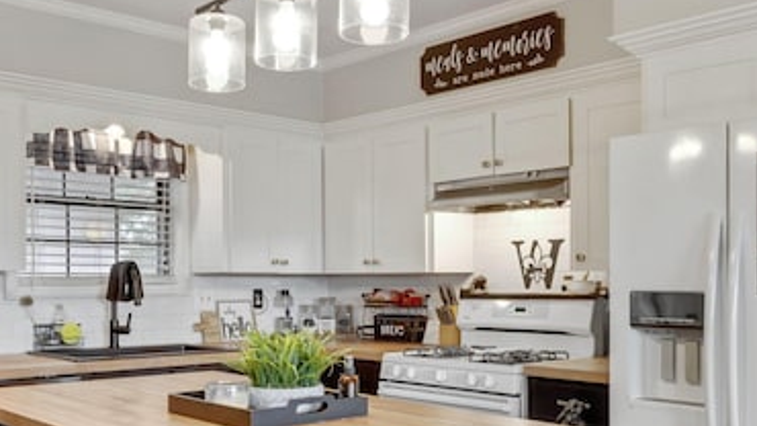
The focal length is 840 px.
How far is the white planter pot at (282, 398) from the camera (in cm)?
207.4
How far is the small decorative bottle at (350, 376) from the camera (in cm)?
226.1
